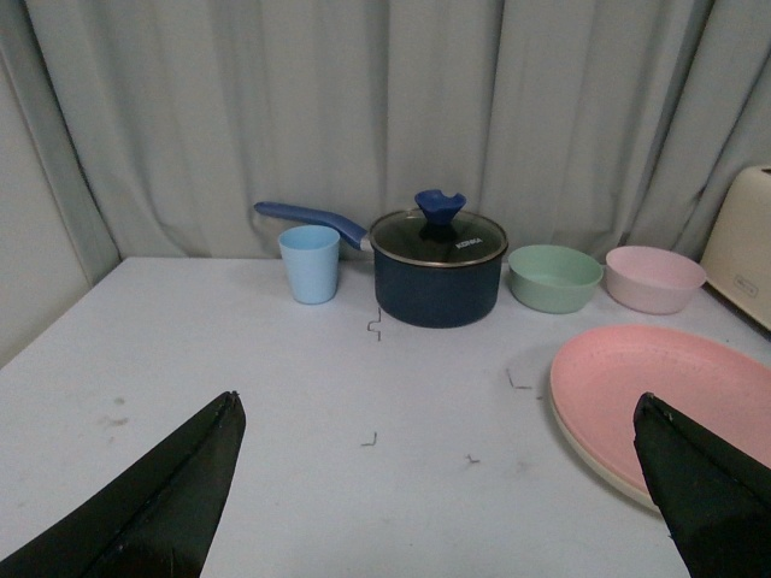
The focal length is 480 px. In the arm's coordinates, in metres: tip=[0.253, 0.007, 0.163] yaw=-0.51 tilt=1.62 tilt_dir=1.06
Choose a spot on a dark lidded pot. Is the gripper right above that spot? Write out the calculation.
Dark lidded pot: at (436, 271)
Where the gripper would land: below the picture
Gap right in the picture ≈ 0.051 m
Gap up in the picture ≈ 0.402 m
Picture right, in the arm's axes = (cos(yaw), sin(yaw)) = (cos(-0.51), sin(-0.51)) = (0.873, -0.488)
Picture up, in the arm's axes = (-sin(yaw), cos(yaw)) = (0.488, 0.873)
Move = gap right * picture right + gap up * picture up = 0.051 * (0.873, -0.488) + 0.402 * (0.488, 0.873) = (0.241, 0.326) m
New position = tip + move = (0.253, 0.007) + (0.241, 0.326) = (0.494, 0.333) m
Distance to move = sqrt(0.241^2 + 0.326^2) = 0.405 m
Lined up (within 0.02 m)? 0.405 >= 0.02, so no
